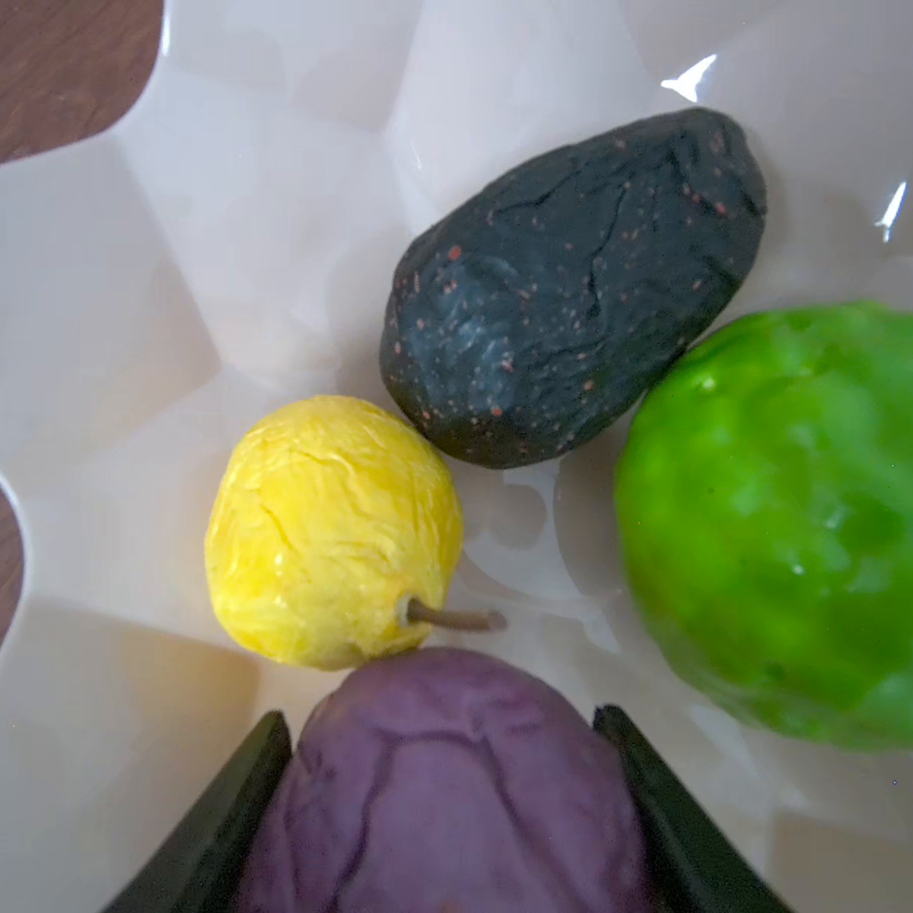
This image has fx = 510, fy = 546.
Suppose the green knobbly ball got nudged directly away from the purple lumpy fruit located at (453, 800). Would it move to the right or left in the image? right
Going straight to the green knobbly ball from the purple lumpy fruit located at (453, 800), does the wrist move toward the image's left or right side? right
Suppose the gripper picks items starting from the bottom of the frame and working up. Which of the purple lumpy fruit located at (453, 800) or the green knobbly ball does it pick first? the purple lumpy fruit
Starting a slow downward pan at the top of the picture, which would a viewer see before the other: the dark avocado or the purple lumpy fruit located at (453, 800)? the dark avocado
